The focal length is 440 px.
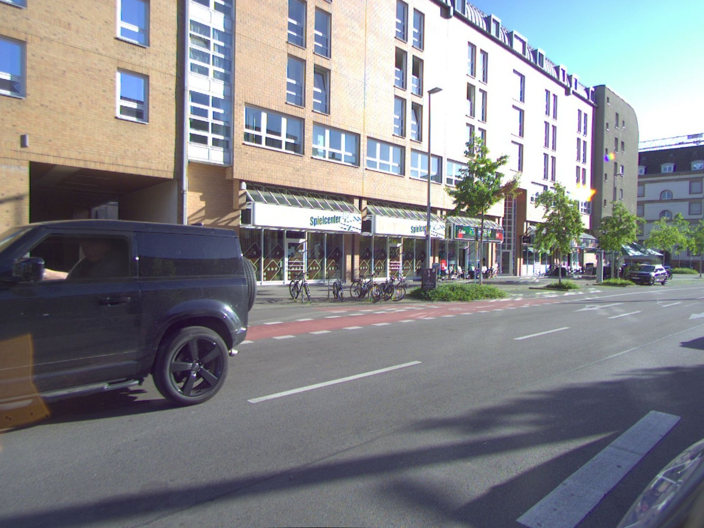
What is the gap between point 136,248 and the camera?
4617 mm

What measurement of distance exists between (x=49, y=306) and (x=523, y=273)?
130 feet

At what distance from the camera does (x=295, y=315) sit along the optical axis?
12037 millimetres

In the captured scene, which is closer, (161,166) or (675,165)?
(161,166)

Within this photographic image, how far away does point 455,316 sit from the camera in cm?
1236

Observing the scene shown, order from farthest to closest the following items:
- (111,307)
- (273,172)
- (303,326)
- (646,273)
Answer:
(646,273), (273,172), (303,326), (111,307)

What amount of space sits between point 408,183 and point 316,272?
8279mm

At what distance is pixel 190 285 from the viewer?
14.8ft

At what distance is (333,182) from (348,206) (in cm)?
147

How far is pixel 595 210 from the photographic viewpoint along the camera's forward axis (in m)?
49.0

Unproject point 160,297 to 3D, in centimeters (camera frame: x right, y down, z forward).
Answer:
(-194, 32, 429)

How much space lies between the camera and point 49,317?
3602 millimetres

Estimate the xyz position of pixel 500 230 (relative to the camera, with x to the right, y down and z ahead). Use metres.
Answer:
(11.05, -2.39, 33.62)

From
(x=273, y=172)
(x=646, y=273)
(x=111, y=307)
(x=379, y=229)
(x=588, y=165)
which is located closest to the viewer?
(x=111, y=307)

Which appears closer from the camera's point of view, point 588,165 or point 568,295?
point 568,295

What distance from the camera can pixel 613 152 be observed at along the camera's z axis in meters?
50.3

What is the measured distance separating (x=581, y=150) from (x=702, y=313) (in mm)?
36626

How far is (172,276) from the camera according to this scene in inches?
177

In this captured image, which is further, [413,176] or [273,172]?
[413,176]

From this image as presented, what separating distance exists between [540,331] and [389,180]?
17.0 meters

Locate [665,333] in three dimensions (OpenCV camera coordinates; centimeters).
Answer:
(652, 140, 966)

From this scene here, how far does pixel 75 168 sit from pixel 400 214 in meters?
16.6

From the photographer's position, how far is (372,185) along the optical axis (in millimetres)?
24483
